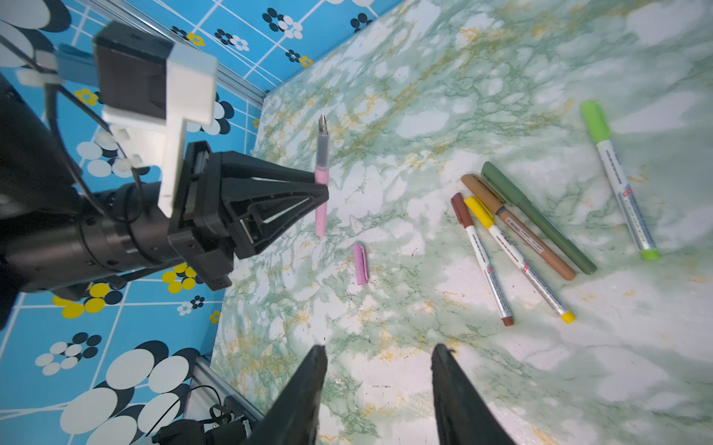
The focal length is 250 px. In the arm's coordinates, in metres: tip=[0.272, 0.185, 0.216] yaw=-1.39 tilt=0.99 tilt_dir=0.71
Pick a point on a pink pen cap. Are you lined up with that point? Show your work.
Pink pen cap: at (360, 254)
Spot straight below the gripper: (498, 328)
Error right in the picture ≈ -0.175 m
Error up in the picture ≈ 0.091 m
Picture right, in the arm's axes = (cos(yaw), sin(yaw)) = (cos(-1.39), sin(-1.39)) = (0.180, -0.984)
Picture up, in the arm's axes = (-sin(yaw), cos(yaw)) = (0.984, 0.180)
Move = error right × picture right + error up × picture up = -0.175 × (0.180, -0.984) + 0.091 × (0.984, 0.180) = (0.058, 0.189) m
Goal = tip + move = (0.272, 0.185) + (0.058, 0.189) = (0.330, 0.374) m
Distance to move = √(0.058² + 0.189²) = 0.198 m
Lined up (within 0.02 m)? 0.198 ≥ 0.02, so no
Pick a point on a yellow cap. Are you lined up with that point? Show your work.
Yellow cap: at (484, 215)
Spot straight below the gripper: (498, 328)
Error right in the picture ≈ 0.005 m, ignoring height (the point only appears left of the landing spot because of the viewpoint)
Error up in the picture ≈ 0.107 m
Picture right, in the arm's axes = (cos(yaw), sin(yaw)) = (cos(-1.39), sin(-1.39)) = (0.180, -0.984)
Picture up, in the arm's axes = (-sin(yaw), cos(yaw)) = (0.984, 0.180)
Move = error right × picture right + error up × picture up = 0.005 × (0.180, -0.984) + 0.107 × (0.984, 0.180) = (0.106, 0.014) m
Goal = tip + move = (0.272, 0.185) + (0.106, 0.014) = (0.378, 0.199) m
Distance to move = √(0.106² + 0.014²) = 0.107 m
Lined up (within 0.02 m)? 0.107 ≥ 0.02, so no
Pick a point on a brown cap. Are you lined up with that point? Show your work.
Brown cap: at (481, 189)
Spot straight below the gripper: (498, 328)
Error right in the picture ≈ 0.008 m, ignoring height (the point only appears left of the landing spot because of the viewpoint)
Error up in the picture ≈ 0.136 m
Picture right, in the arm's axes = (cos(yaw), sin(yaw)) = (cos(-1.39), sin(-1.39)) = (0.180, -0.984)
Picture up, in the arm's axes = (-sin(yaw), cos(yaw)) = (0.984, 0.180)
Move = error right × picture right + error up × picture up = 0.008 × (0.180, -0.984) + 0.136 × (0.984, 0.180) = (0.135, 0.017) m
Goal = tip + move = (0.272, 0.185) + (0.135, 0.017) = (0.407, 0.202) m
Distance to move = √(0.135² + 0.017²) = 0.136 m
Lined up (within 0.02 m)? 0.136 ≥ 0.02, so no
